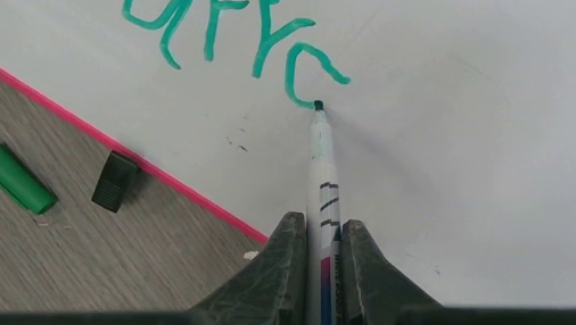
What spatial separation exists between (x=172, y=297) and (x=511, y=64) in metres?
0.197

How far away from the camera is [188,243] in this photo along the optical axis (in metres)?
0.261

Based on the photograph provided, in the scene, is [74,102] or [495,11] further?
[74,102]

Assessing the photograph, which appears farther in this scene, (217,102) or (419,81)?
(217,102)

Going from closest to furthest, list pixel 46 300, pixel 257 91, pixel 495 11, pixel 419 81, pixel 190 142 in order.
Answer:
pixel 495 11
pixel 419 81
pixel 257 91
pixel 190 142
pixel 46 300

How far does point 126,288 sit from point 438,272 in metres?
0.155

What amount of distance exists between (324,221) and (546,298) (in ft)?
0.399

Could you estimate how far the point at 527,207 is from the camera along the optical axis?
6.88 inches

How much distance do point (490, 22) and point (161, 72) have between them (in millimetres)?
123

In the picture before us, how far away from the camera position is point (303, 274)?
11.4 cm

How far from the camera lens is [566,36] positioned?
137 mm

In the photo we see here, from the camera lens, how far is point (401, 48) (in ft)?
0.515

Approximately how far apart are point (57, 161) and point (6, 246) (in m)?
0.047

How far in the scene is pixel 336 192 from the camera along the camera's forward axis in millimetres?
147

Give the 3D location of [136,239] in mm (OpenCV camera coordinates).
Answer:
(-77, 39, 259)

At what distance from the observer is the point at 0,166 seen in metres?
0.247

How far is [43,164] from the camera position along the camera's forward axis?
0.258 m

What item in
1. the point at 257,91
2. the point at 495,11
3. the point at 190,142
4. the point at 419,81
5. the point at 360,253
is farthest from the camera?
the point at 190,142

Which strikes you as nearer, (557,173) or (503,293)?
(557,173)

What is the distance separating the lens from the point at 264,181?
8.43 inches

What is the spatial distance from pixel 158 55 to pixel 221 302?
0.132 m

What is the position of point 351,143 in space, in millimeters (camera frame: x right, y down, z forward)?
(24, -7, 186)

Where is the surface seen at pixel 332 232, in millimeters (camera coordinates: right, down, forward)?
(13, 19, 134)
